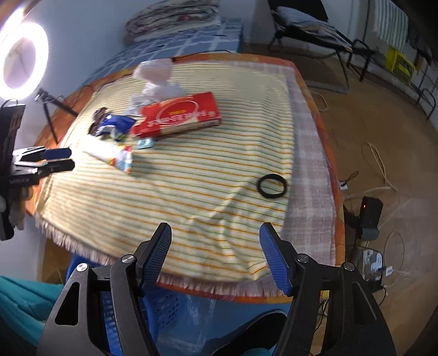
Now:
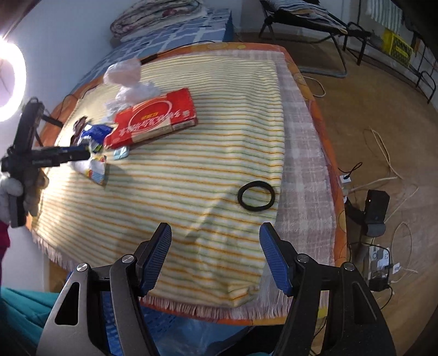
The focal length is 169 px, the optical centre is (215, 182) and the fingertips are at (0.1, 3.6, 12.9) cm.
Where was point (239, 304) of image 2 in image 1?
[259, 277]
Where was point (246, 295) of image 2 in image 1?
[266, 267]
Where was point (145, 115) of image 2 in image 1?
[173, 111]
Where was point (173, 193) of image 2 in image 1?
[198, 180]
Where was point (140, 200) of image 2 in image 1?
[166, 185]
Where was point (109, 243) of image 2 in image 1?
[129, 226]
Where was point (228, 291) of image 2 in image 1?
[248, 267]
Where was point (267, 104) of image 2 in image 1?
[279, 113]
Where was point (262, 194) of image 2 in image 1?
[276, 185]
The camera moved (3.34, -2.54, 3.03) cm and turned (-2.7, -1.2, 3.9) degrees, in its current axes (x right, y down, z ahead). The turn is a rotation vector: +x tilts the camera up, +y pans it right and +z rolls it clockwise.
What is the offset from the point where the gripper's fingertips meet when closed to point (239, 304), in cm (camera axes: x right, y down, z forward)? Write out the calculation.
Same point in image 1: (259, 277)
Lens distortion: too large to triangulate
Depth by eye ≈ 12.9 cm
Right of the camera ≈ 2.3 cm
Down from the camera ≈ 11.7 cm
Offset = (right, down, depth) - fingertips = (2.3, 11.7, 12.9) - (0.1, 3.6, 12.9) = (2.2, 8.1, 0.0) cm
If I closed now, would that point be between the fingertips? no
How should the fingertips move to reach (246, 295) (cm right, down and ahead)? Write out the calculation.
Same point in image 1: (266, 267)
Lens distortion: too large to triangulate
Depth by eye ≈ 12.7 cm
Right of the camera ≈ 2.9 cm
Down from the camera ≈ 10.3 cm
Offset = (right, down, depth) - fingertips = (2.9, 10.3, 12.7) - (0.1, 3.6, 12.9) = (2.8, 6.7, -0.2) cm
If I closed now, would that point be between the fingertips? no
